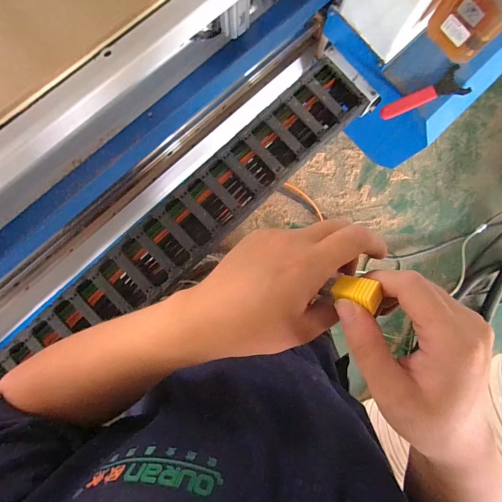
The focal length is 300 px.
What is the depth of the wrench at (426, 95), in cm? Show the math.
Opposite edges: (381, 118), (455, 80)
Real size across the view ≈ 18.7 cm
Size in pixels = sqrt((455 - 381)^2 + (118 - 80)^2) = 83 px
Distance = focal length * real size / size in pixels = 300 * 18.7 / 83 = 67.6 cm
